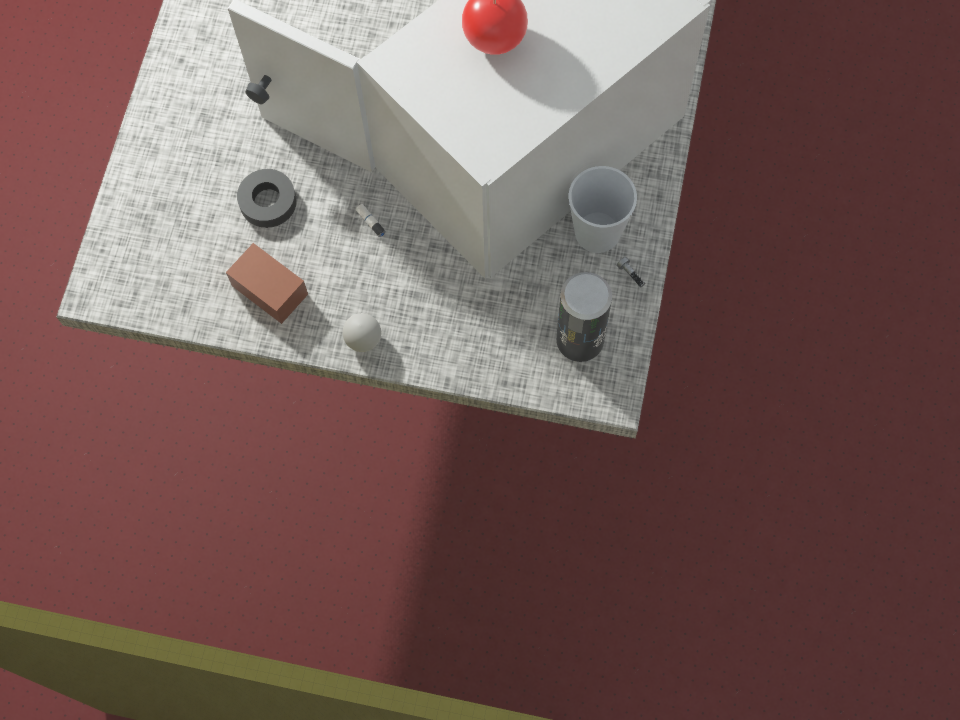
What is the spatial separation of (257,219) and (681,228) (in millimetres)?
953

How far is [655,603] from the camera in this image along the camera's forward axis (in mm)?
2157

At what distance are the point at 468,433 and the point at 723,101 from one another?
739mm

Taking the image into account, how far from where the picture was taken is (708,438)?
2246mm

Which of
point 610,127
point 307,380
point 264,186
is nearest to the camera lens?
point 610,127

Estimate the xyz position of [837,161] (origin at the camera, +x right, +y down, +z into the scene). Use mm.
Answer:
(605, -336, 2411)

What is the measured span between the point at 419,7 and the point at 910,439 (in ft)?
3.472

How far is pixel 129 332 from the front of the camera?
5.269ft

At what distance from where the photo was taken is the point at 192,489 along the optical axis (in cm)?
223.0

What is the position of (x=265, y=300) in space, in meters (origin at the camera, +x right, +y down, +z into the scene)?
(-0.236, -0.066, 1.569)

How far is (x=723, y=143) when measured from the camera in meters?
2.426

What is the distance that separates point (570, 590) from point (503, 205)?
0.867 meters

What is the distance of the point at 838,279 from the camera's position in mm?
2336

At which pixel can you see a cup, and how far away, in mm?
(601,206), 1626 mm

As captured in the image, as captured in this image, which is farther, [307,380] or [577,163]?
[307,380]

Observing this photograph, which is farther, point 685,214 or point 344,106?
point 685,214

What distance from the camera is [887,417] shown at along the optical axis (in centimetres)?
225.3

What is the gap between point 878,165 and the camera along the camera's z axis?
2.407 metres
